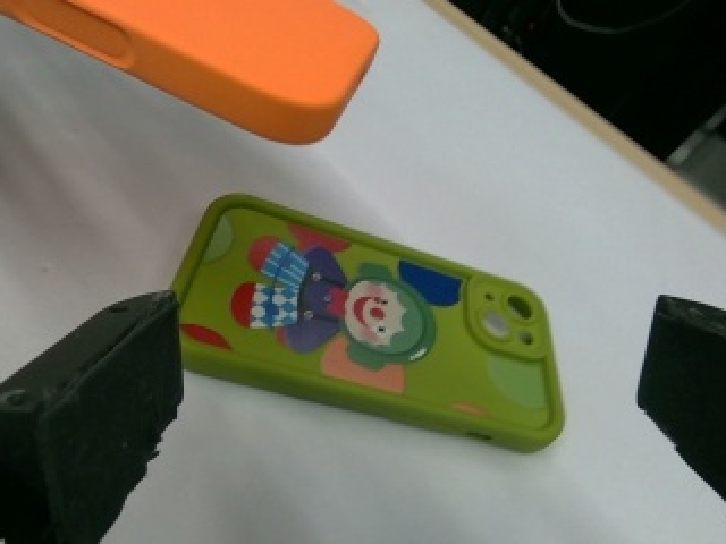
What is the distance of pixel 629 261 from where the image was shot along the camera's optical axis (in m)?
0.288

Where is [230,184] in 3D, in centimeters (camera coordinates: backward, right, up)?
(-22.0, -5.9, 3.9)

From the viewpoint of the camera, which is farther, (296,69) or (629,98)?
(629,98)

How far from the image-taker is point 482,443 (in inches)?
7.15

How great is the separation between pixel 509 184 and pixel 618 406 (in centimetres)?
14.0

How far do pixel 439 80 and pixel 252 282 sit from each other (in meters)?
0.243

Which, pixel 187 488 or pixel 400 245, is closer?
pixel 187 488

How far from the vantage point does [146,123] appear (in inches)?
8.92

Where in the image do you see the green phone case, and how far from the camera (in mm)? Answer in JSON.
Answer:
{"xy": [368, 318], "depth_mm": 186}

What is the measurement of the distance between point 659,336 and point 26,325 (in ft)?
0.564

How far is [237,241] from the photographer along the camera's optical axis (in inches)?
7.38

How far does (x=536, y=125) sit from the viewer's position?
1.176ft

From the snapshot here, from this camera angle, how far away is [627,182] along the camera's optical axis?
35.2 centimetres

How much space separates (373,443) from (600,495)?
0.091 m

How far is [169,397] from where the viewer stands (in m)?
0.081

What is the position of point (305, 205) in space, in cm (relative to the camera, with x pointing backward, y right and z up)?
(-22.7, -2.7, 3.1)

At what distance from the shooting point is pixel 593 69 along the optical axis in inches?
53.90

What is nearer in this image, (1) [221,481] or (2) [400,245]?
(1) [221,481]
